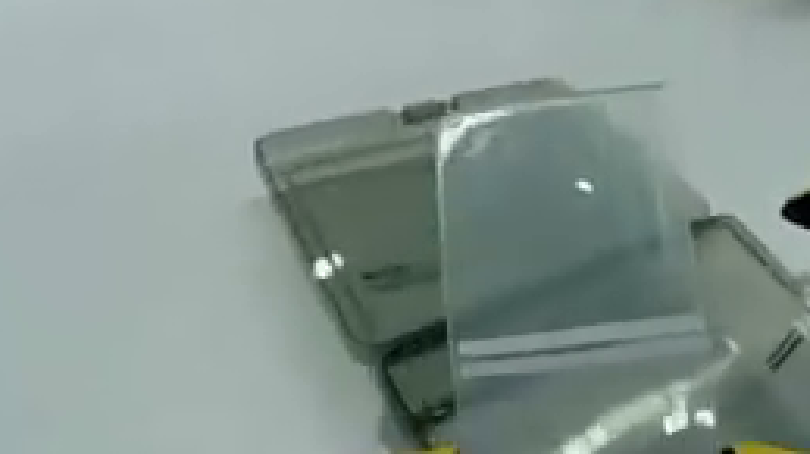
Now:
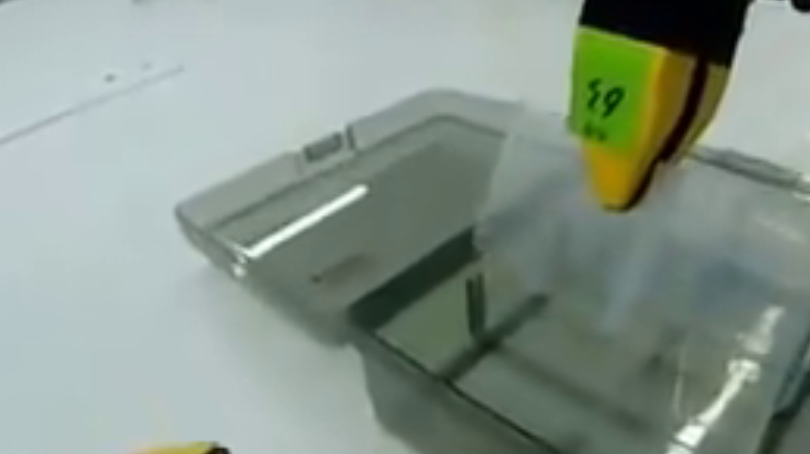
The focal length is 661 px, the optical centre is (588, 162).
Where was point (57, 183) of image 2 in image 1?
[156, 37]
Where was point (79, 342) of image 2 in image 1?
[129, 237]
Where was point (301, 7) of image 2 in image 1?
out of view
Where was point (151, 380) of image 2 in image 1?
[187, 305]
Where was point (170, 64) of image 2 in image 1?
out of view
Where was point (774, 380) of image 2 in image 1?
out of view
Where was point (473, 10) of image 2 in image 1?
out of view
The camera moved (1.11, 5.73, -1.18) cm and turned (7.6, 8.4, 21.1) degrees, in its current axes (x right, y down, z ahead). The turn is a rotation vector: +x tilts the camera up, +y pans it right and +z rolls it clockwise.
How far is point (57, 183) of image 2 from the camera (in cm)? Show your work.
In image 1: (156, 37)
Lens distortion: too large to triangulate
Estimated depth ≈ 28.9 cm
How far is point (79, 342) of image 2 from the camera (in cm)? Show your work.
In image 1: (129, 237)
Lens distortion: too large to triangulate
Estimated depth ≈ 19.5 cm
